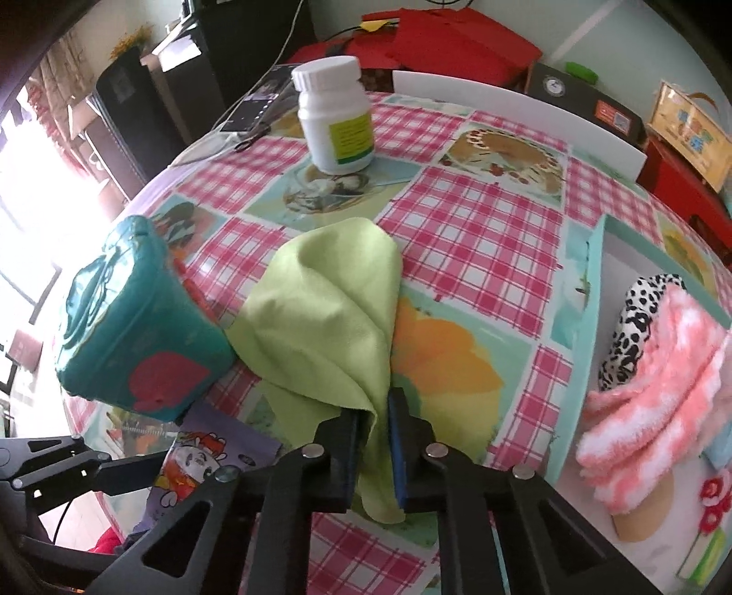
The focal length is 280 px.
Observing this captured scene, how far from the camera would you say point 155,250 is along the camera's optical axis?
8.9 centimetres

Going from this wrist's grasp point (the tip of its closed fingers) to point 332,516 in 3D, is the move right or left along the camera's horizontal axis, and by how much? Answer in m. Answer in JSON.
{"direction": "left", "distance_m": 0.019}

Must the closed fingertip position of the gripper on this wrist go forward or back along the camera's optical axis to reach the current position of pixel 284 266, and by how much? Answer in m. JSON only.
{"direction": "forward", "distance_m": 0.032}

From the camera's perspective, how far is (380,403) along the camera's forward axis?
4.51 inches

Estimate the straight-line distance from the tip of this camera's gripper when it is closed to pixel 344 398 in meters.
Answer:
0.020

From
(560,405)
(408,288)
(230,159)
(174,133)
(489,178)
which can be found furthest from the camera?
(174,133)

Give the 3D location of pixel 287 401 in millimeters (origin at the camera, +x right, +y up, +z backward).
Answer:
(-43, -40, -134)

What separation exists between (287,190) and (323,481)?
22.7 centimetres

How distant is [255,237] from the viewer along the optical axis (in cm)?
19.4

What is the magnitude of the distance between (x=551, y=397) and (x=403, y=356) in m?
0.081

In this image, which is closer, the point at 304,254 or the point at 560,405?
the point at 560,405

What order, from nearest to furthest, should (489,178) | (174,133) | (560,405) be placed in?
(560,405) → (489,178) → (174,133)

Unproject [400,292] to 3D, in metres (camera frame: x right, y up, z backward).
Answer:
(0.016, 0.017, -0.156)

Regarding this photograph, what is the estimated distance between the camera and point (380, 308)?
147 millimetres

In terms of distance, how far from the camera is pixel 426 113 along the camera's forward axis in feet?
0.865

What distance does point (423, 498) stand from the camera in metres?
0.062

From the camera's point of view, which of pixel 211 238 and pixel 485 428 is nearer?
pixel 485 428

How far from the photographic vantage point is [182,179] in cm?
25.5

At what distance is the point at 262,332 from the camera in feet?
0.479

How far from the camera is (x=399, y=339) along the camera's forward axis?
143 millimetres

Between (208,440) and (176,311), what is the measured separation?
70 mm

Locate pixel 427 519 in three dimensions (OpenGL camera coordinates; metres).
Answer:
(0.025, -0.088, -0.103)

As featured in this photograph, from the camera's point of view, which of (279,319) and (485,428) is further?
(279,319)

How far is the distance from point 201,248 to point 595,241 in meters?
0.297

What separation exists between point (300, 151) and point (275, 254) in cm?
16.2

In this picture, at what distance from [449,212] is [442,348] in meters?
0.106

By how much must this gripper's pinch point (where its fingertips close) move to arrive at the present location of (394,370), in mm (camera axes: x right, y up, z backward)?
(10, 13, -7)
